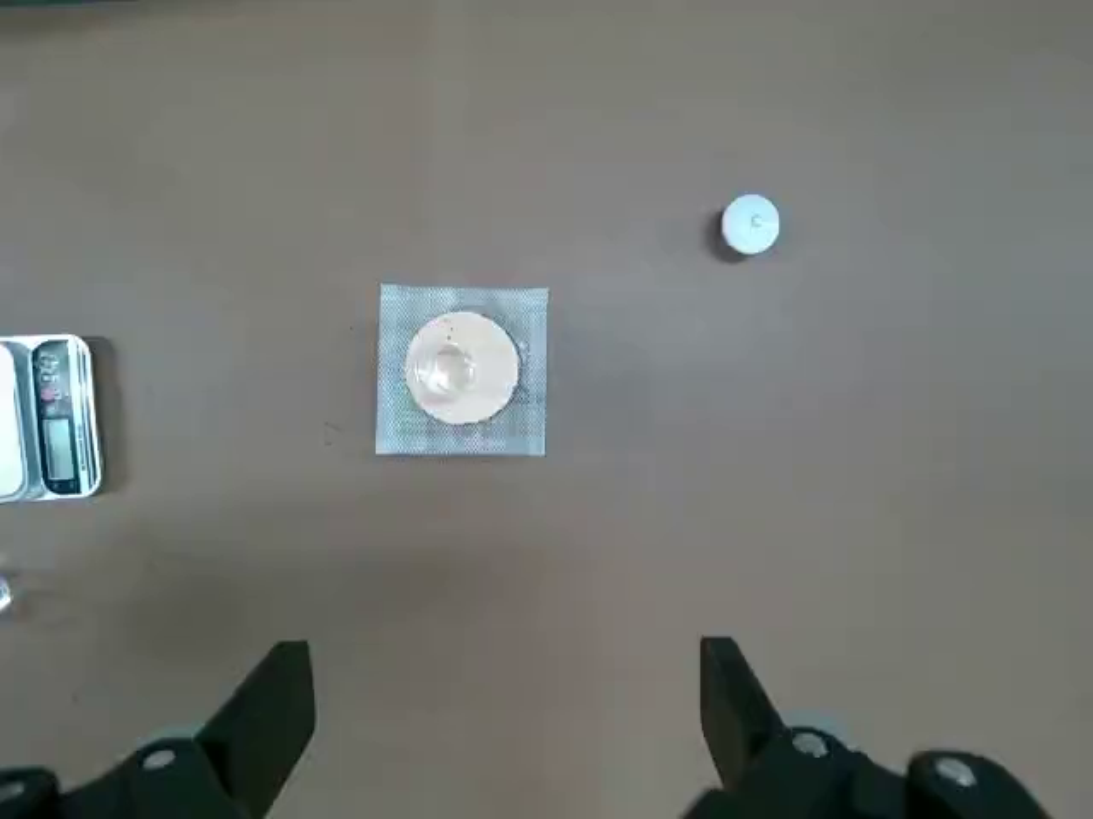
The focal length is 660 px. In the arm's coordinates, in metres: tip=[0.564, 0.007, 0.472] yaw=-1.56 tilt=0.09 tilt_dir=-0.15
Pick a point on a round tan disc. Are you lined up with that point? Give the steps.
Round tan disc: pixel (463, 369)
Where the gripper would land: (534, 457)
Error right in the picture ≈ -0.050 m
Error up in the picture ≈ 0.078 m
Picture right, in the arm's axes = (cos(yaw), sin(yaw)) = (cos(-1.56), sin(-1.56)) = (0.011, -1.000)
Picture up, in the arm's axes = (-sin(yaw), cos(yaw)) = (1.000, 0.011)
Move = error right * picture right + error up * picture up = -0.050 * (0.011, -1.000) + 0.078 * (1.000, 0.011) = (0.077, 0.051) m
Target = tip + move = (0.564, 0.007) + (0.077, 0.051) = (0.641, 0.058) m
Distance to move = sqrt(0.077^2 + 0.051^2) = 0.092 m
Lined up (within 0.02 m)? 0.092 >= 0.02, so no
